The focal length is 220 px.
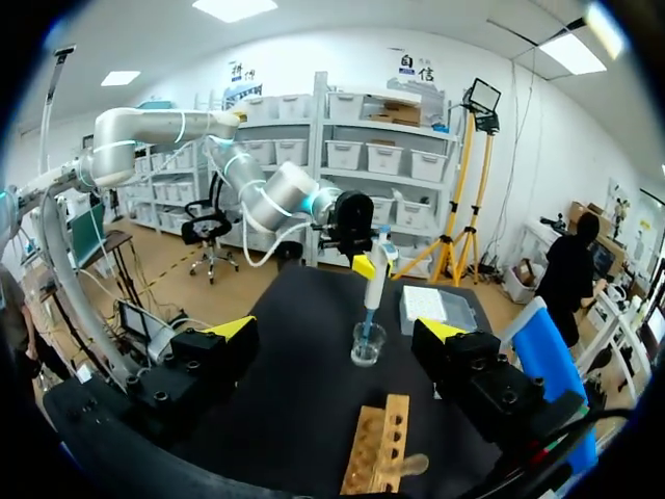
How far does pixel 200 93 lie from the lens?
2.053 meters

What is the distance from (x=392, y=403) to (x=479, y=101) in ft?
5.747

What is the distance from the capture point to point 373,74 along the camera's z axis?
170.4cm

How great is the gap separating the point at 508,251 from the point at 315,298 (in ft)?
8.653

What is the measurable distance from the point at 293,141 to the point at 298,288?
1.430 m

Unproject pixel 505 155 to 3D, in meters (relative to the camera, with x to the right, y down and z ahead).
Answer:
(1.810, -0.936, 1.694)

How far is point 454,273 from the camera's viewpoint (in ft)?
5.393

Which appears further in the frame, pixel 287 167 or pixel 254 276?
pixel 254 276

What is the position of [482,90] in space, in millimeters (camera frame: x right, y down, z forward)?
(1016, -1056, 991)

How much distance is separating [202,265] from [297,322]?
1959 millimetres

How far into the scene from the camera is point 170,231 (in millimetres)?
2463

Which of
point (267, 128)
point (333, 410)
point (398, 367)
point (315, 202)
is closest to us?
point (333, 410)

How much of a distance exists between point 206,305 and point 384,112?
7.255ft

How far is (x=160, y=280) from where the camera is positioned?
1668mm

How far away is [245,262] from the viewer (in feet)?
6.947

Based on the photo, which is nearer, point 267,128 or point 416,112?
point 416,112

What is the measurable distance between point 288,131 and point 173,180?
1758mm

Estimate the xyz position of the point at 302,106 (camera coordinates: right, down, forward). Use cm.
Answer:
(-28.4, -114.5, 157.8)

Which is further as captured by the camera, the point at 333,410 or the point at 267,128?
the point at 267,128

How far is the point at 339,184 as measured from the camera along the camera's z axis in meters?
2.105

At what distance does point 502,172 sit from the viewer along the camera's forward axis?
1.774 meters

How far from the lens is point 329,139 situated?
190.3 centimetres

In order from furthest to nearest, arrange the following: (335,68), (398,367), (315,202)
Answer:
1. (335,68)
2. (315,202)
3. (398,367)
